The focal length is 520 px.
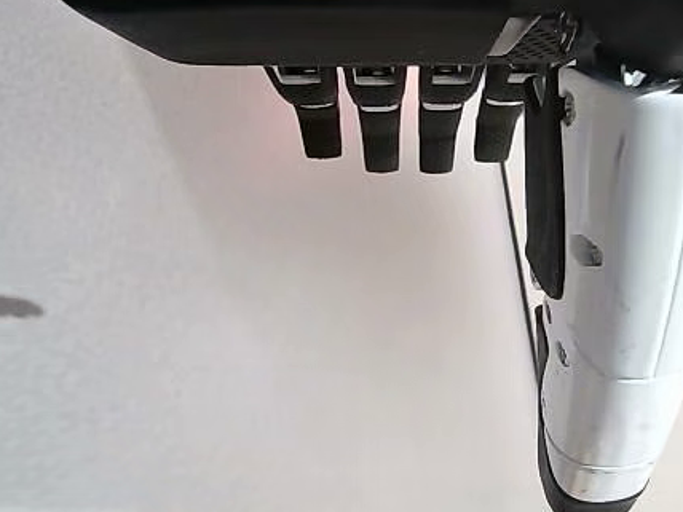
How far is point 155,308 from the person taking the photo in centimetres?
78.3

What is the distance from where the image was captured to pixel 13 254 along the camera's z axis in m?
0.658

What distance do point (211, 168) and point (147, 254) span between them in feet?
0.652

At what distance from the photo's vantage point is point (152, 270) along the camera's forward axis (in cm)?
79.0

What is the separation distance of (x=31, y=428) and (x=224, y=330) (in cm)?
28.0

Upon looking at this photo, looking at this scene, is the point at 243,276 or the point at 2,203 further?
the point at 243,276

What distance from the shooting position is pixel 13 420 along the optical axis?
0.629 meters

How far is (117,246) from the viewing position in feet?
2.489

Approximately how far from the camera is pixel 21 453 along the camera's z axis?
628 mm

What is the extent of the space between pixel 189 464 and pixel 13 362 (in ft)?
0.864

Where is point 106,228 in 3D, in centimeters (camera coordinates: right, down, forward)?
(-31.3, -4.0, 75.1)

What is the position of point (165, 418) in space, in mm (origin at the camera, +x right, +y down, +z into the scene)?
(-230, 214, 760)

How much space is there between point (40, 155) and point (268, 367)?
0.458m

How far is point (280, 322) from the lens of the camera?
958 millimetres

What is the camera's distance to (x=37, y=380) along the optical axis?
0.653 meters

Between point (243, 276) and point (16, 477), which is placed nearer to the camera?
point (16, 477)

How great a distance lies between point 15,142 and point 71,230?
0.403 ft

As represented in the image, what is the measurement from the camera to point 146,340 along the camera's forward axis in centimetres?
76.3

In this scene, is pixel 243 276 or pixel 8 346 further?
pixel 243 276

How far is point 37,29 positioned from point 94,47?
0.076 metres

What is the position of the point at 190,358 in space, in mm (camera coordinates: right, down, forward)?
(-213, 145, 810)
